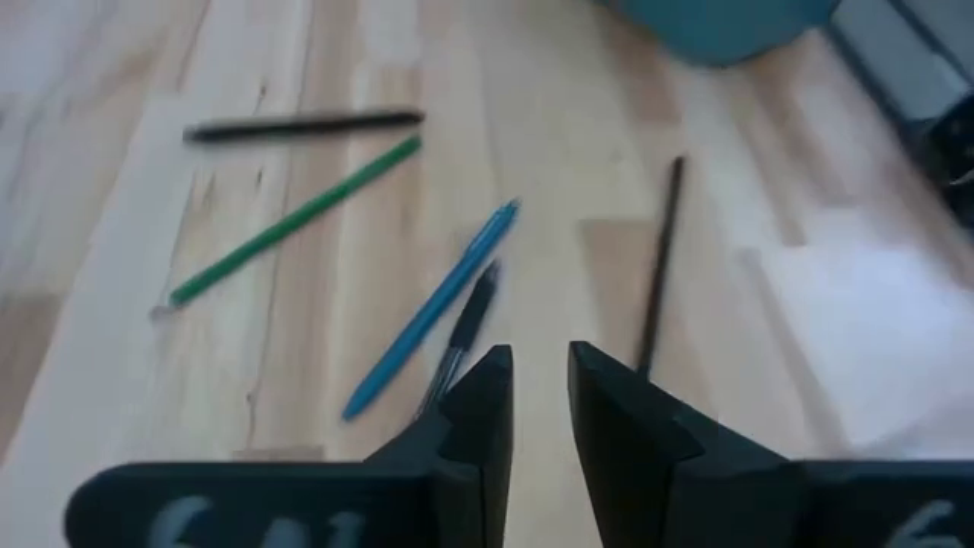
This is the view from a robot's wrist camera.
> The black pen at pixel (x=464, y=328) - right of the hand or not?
no
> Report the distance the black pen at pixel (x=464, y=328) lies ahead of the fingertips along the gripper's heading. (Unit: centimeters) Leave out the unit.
12.0
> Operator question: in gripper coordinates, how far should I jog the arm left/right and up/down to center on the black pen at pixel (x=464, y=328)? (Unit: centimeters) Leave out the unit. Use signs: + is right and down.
-2.4, 4.9
